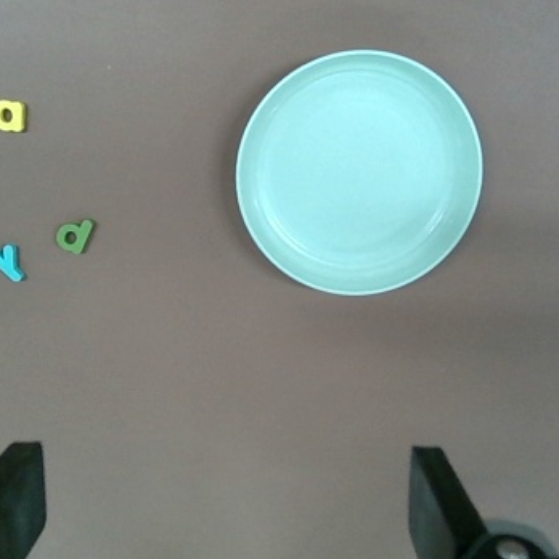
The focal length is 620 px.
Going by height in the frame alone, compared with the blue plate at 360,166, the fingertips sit lower.
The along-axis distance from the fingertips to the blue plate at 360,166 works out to 0.36 metres.
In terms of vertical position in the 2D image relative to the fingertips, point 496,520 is further down.
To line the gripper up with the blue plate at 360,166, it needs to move 0.09 metres to the right.
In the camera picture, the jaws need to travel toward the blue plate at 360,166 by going up.
